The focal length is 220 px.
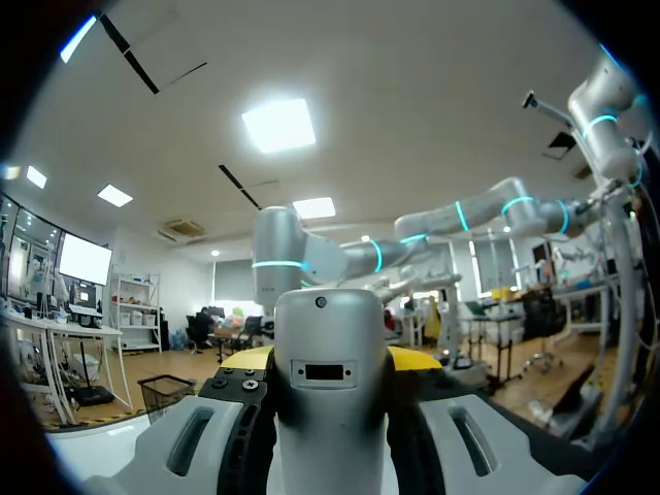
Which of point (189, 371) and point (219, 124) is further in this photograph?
point (189, 371)

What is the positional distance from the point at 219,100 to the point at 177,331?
5.062m

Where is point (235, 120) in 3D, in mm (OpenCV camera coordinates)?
(-940, -1277, 1621)

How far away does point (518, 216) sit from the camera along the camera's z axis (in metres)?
0.466

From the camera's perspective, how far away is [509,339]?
1.515 meters

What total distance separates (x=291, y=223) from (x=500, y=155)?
3.129 meters

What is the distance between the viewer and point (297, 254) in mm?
417

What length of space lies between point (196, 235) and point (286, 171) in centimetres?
292.6

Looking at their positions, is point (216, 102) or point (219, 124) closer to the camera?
point (216, 102)

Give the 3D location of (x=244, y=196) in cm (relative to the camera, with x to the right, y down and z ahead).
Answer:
(-133.0, -86.7, 295.3)

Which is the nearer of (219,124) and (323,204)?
(219,124)

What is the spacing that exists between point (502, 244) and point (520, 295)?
63.80 inches

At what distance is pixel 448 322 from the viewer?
2.042 metres

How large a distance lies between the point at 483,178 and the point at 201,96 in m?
3.741

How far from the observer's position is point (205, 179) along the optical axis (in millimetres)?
2398

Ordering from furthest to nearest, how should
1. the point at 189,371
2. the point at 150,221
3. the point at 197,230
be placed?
the point at 197,230 → the point at 150,221 → the point at 189,371

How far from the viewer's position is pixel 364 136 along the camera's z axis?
2053 mm

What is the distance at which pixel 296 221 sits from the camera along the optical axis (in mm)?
425

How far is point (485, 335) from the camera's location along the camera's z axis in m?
2.732

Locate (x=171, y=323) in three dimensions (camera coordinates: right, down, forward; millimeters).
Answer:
(-3890, 1622, 3952)

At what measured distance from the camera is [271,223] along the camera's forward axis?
0.396 m

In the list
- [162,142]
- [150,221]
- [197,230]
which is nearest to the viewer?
[162,142]

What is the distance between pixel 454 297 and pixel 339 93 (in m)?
2.266
